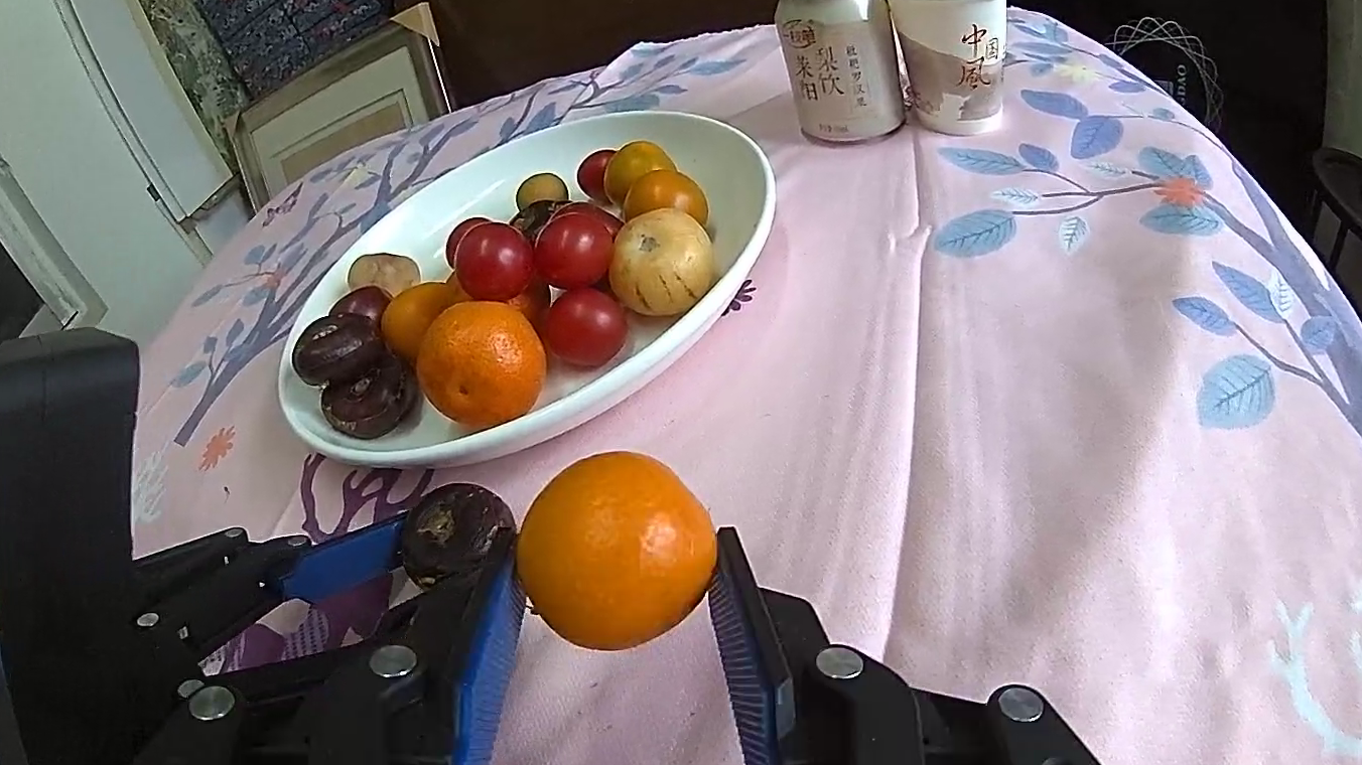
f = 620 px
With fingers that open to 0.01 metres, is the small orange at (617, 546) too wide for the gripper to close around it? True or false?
True.
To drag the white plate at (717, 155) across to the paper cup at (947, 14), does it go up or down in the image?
Up.
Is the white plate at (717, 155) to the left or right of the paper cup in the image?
Left.
